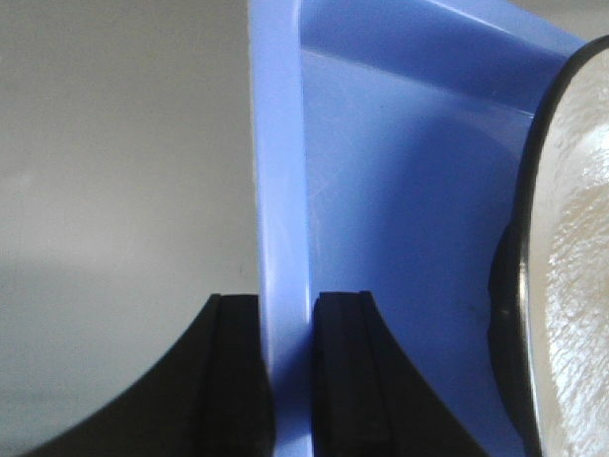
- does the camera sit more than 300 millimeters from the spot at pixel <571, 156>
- No
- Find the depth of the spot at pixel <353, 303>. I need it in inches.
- Approx. 4.0 inches
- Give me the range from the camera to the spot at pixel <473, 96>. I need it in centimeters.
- Approx. 20.9 centimeters
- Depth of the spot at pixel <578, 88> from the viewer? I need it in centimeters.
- Approx. 16.0 centimeters
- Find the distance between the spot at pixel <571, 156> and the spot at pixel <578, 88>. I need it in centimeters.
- Approx. 2.9 centimeters
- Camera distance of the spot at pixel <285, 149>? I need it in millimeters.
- Approx. 112 millimeters
